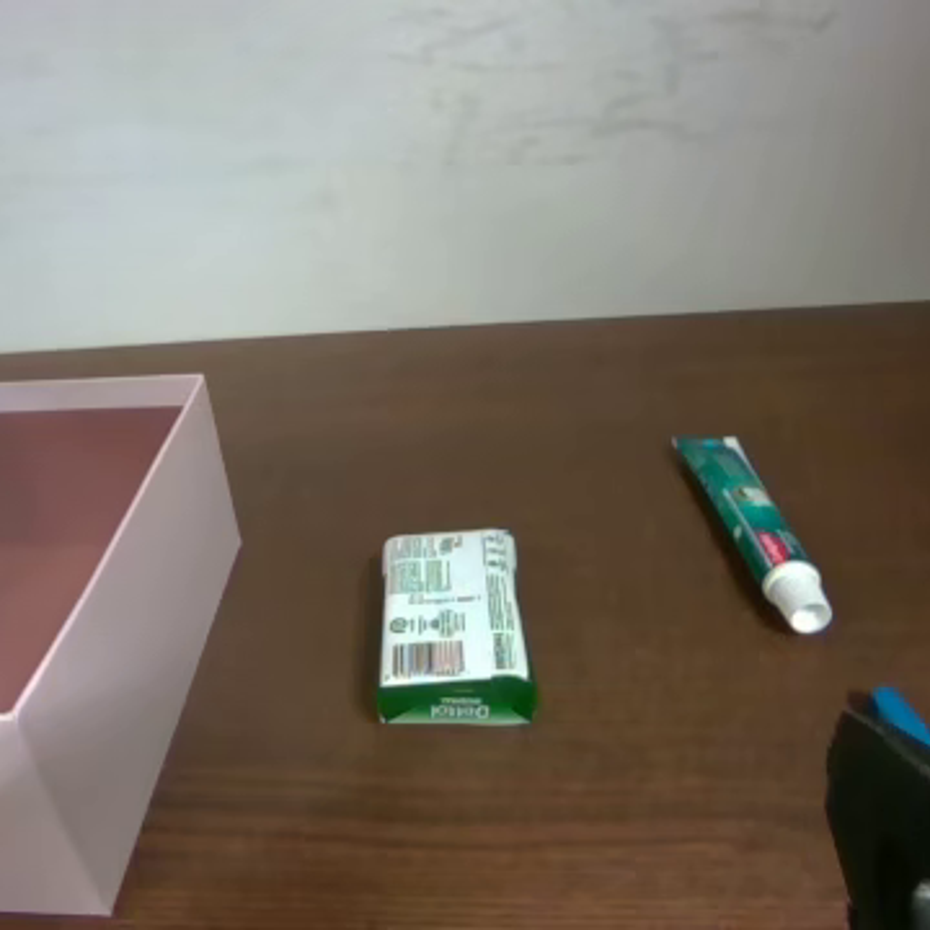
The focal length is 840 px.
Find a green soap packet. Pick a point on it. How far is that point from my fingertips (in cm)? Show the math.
Where the fingertips would meet: pixel (378, 769), depth: about 9.5 cm
Green soap packet: pixel (453, 680), depth: about 29.1 cm
Forward = object depth - fingertip depth = 29.1 - 9.5 = 19.6 cm
Right of the fingertips: about 2.6 cm
Down from the fingertips: about 4.1 cm
Distance = sqrt(forward^2 + right^2 + down^2) = sqrt(19.6^2 + 2.6^2 + 4.1^2) = 20.2 cm
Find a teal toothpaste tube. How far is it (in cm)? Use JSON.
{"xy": [716, 463], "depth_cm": 41.0}
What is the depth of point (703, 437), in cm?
46.1
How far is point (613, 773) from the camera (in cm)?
28.4
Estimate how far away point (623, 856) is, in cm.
25.9
